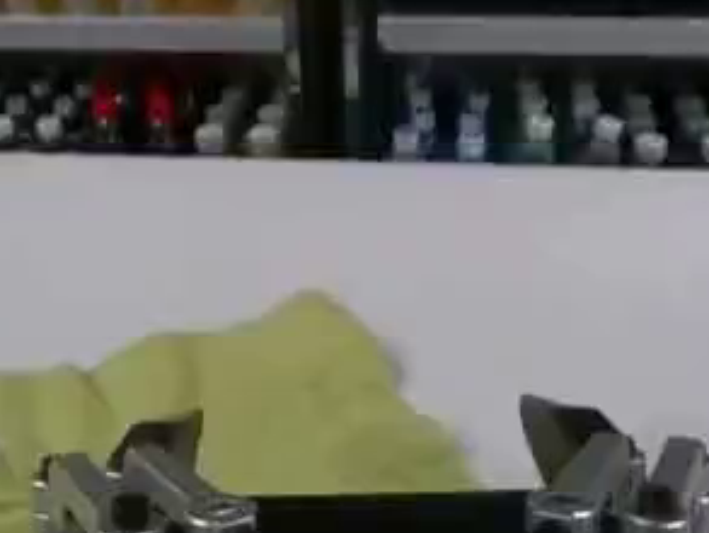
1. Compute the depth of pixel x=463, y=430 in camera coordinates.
About 30cm.
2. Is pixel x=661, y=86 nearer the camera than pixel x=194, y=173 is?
No.
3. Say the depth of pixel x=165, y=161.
About 47cm.
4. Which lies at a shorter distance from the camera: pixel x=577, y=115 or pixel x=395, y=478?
Pixel x=395, y=478.
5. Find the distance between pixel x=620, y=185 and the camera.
About 44cm.
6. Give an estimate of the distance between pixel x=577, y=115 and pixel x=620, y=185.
About 60cm.
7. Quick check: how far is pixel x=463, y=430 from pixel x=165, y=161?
About 26cm.
